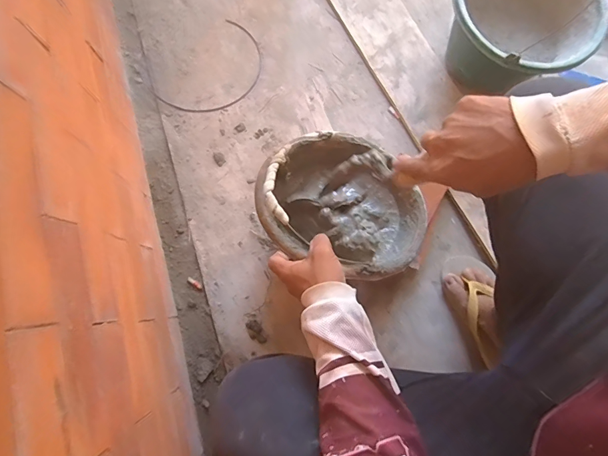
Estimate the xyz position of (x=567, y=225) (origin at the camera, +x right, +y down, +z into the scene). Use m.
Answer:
(0.314, -0.003, 0.457)

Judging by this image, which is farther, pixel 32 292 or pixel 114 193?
pixel 114 193

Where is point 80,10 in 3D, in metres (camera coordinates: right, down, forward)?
(-0.378, -0.368, 0.613)

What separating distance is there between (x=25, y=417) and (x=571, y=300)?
21.56 inches

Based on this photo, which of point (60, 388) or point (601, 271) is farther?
point (601, 271)

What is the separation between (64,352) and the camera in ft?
1.135

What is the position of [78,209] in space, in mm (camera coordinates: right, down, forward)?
(-263, -21, 434)

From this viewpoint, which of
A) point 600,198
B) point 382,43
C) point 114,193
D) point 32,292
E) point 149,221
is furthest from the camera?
point 382,43

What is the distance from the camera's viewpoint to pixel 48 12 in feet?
1.620

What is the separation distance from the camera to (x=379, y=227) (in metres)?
0.631

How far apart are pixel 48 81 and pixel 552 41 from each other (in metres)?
0.868

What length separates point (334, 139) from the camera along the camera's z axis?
0.607 metres

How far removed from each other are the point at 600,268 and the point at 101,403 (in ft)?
1.844

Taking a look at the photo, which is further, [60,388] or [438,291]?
[438,291]

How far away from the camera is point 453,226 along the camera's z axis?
2.486 ft

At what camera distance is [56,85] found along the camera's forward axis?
0.459 metres

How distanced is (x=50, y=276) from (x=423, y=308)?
604mm

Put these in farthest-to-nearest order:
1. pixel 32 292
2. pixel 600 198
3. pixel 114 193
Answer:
pixel 114 193
pixel 600 198
pixel 32 292

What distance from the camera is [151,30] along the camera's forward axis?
0.816m

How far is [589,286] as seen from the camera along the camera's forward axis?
444 mm

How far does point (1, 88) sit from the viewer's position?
1.129 feet

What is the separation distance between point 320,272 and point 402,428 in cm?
17.6
